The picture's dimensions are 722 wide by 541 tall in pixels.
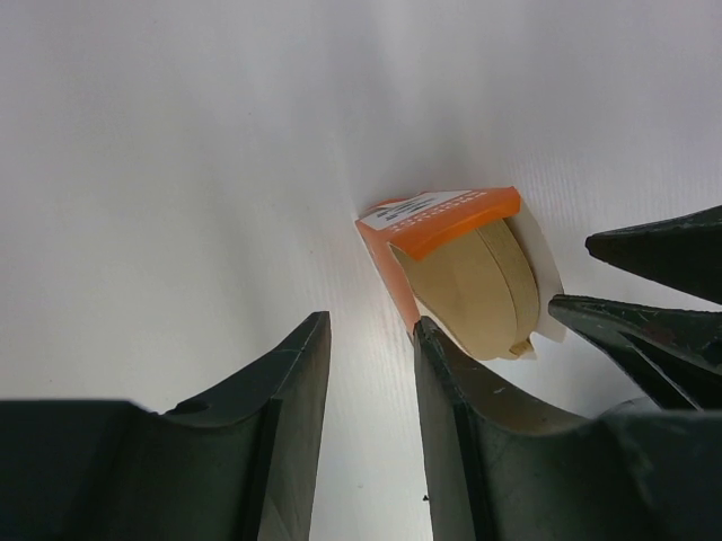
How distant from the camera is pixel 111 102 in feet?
0.896

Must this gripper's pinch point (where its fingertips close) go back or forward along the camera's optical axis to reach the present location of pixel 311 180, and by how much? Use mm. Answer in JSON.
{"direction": "forward", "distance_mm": 137}

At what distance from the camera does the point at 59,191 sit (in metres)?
0.284

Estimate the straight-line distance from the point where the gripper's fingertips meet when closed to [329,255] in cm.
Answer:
15.2

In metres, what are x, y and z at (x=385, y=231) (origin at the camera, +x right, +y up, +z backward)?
(0.008, 0.017, -0.190)

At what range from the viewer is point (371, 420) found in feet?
1.059

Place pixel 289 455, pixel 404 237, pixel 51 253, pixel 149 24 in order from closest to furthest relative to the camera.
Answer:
pixel 289 455 → pixel 404 237 → pixel 149 24 → pixel 51 253

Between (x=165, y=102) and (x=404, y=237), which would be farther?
(x=165, y=102)

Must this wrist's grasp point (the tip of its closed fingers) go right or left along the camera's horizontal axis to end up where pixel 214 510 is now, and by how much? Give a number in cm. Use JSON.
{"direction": "left", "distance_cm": 2.0}

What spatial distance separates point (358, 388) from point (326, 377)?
181 millimetres

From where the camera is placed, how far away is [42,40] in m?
0.265

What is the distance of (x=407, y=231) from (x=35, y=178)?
10.21 inches

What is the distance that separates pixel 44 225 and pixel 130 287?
0.221 ft

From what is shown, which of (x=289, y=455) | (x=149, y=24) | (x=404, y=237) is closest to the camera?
(x=289, y=455)

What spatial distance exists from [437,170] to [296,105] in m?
0.099

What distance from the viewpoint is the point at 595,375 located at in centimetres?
31.9

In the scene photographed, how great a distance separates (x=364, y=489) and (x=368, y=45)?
0.313 m

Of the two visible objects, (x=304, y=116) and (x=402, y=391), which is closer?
(x=304, y=116)

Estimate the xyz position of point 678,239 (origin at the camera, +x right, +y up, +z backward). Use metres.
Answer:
(0.111, 0.011, -0.156)

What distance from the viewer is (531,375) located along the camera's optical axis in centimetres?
31.8

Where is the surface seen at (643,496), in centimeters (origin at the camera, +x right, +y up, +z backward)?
(1.9, -1.5, -3.0)

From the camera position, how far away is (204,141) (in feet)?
0.916

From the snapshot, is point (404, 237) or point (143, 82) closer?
point (404, 237)

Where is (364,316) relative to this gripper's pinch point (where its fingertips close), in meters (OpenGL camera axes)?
(-0.002, -0.012, -0.156)

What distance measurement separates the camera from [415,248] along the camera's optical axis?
0.518 ft

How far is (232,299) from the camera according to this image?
301mm

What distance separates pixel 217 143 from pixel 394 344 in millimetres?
178
